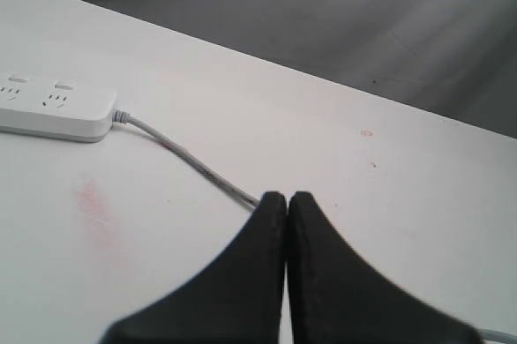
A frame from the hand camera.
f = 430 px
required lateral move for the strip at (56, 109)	Left
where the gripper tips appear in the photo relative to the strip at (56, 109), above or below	Below
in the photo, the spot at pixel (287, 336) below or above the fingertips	Below
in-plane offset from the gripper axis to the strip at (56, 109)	Left: 21 cm and down: 6 cm
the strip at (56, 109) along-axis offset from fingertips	29 cm
